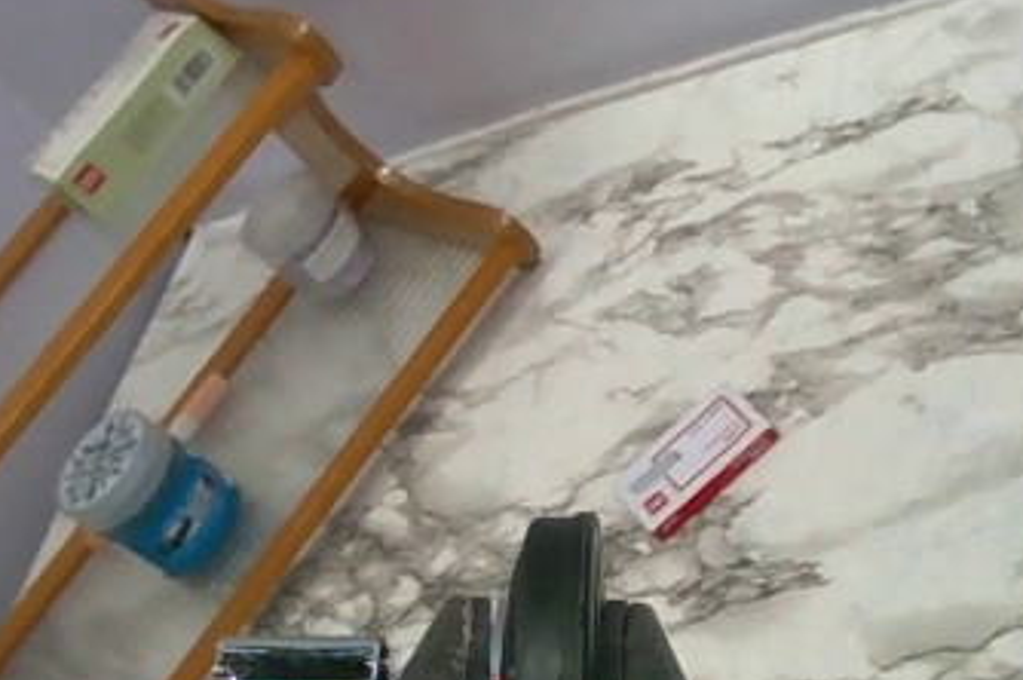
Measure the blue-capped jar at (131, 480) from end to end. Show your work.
Physical size ~ 9.2 cm
Endpoints: (74, 449), (232, 537)
Apparent size = sqrt((232 - 74)**2 + (537 - 449)**2) = 181 px
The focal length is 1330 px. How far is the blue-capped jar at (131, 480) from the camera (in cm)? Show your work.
Distance from the camera = focal length * physical size / apparent size = 1330 * 9.2 / 181 = 67.6 cm
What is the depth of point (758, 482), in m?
0.558
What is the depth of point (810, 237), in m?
0.623
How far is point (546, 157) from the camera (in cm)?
77.9
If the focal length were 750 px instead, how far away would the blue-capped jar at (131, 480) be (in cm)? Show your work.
Distance from the camera = focal length * physical size / apparent size = 750 * 9.2 / 181 = 38.1 cm
